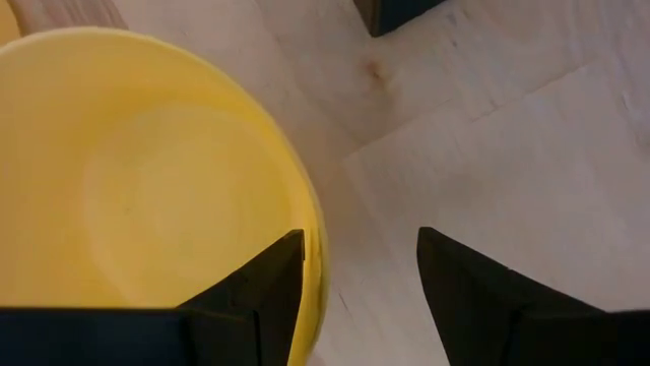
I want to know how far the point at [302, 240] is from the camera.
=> 0.096 meters
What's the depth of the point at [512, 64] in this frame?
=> 0.109 meters
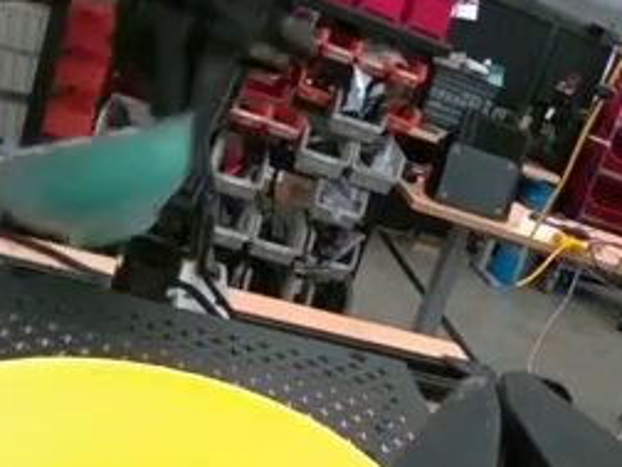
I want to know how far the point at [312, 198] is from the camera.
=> 2.334 meters
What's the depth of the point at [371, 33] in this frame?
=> 2.251 meters
